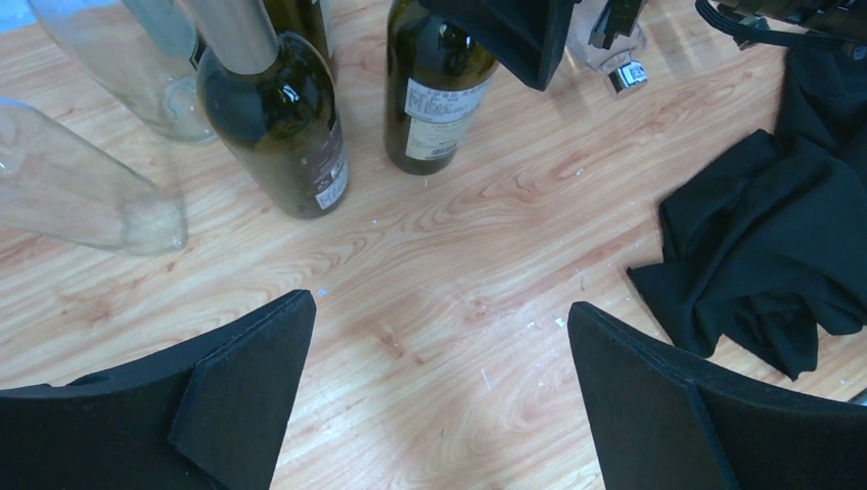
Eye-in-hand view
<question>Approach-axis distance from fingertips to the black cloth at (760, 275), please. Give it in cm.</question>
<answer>~16.8 cm</answer>
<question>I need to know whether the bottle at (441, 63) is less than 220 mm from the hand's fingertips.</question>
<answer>yes</answer>
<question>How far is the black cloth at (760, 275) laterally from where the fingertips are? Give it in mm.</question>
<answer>296 mm right</answer>
